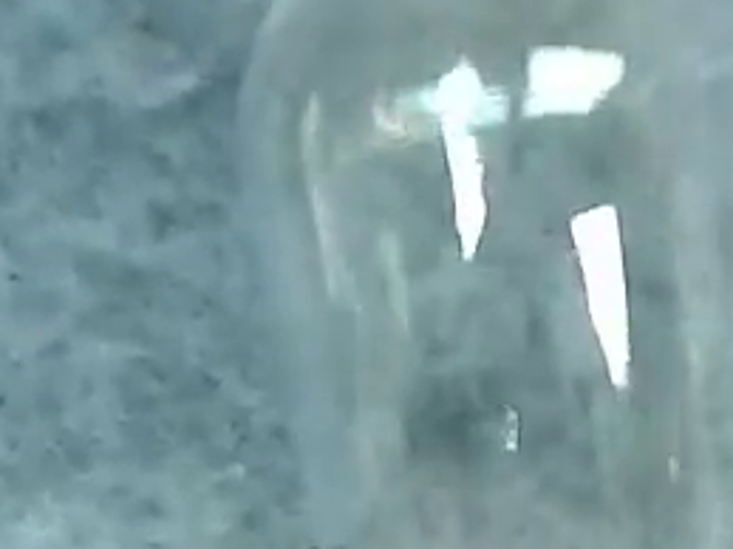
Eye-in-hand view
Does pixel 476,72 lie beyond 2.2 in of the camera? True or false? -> true
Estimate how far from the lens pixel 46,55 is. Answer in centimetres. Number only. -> 11.3
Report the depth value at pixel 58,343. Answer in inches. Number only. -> 4.9
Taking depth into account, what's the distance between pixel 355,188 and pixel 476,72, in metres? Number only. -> 0.014
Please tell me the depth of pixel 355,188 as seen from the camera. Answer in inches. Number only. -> 4.2
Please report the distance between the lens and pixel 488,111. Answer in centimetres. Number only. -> 10.1
